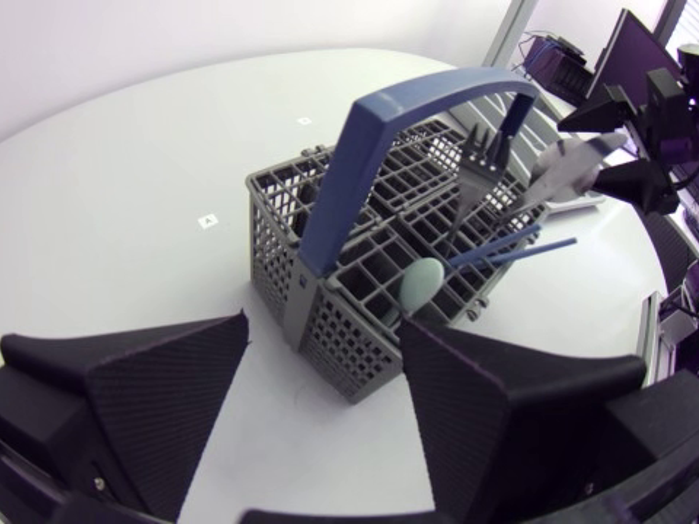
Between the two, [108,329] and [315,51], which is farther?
[315,51]

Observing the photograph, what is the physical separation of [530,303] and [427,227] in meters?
0.23

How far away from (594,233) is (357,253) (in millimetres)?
561

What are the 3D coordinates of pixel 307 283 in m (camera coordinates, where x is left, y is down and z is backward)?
(0.022, 0.011, -0.173)

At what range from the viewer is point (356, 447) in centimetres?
22.6

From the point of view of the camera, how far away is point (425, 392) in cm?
8.1

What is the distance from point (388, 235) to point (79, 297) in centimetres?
27.4

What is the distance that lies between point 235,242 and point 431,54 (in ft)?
3.53

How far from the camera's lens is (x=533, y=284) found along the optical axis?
37.5cm

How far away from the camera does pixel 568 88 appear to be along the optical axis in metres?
1.07

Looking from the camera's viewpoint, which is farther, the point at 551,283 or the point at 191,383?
the point at 551,283

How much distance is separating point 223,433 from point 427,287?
6.99 inches

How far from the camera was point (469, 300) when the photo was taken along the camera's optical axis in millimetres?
186

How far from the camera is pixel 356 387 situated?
218mm

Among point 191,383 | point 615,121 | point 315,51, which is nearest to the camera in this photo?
point 191,383

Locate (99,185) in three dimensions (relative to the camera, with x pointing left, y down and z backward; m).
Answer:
(0.291, -0.083, -0.296)

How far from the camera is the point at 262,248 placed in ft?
0.72

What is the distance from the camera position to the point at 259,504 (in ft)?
0.60

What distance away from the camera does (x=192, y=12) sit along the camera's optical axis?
0.41m

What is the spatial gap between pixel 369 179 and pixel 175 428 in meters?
0.10

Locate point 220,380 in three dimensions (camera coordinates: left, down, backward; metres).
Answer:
(0.040, 0.037, -0.092)

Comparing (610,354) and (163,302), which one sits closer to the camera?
(163,302)

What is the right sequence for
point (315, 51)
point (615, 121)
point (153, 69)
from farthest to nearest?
1. point (315, 51)
2. point (153, 69)
3. point (615, 121)
